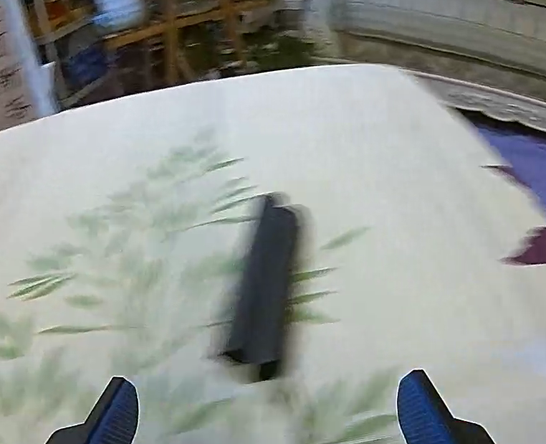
What's the extra depth of the spot at <30, 327> beyond the spot at <542, 381> in cm? Answer in a sentence. The depth gap between the spot at <542, 381> and the farther spot at <30, 327> is 4.1 cm.
Depth estimate for the spot at <436, 414>, please. (in cm) Answer in a sentence. Looking through the camera, the spot at <436, 414> is about 8.9 cm away.
Checking: how far is the spot at <280, 421> from the spot at <402, 19> in cm? Answer in a sentence. Going straight from the spot at <280, 421> to the spot at <402, 19> covers 158.9 cm.
Tell me how far it is between the spot at <25, 316> and the spot at <465, 113>. (in cm) Answer in a sentence. The direct distance between the spot at <25, 316> and the spot at <465, 113> works out to 172.8 cm.
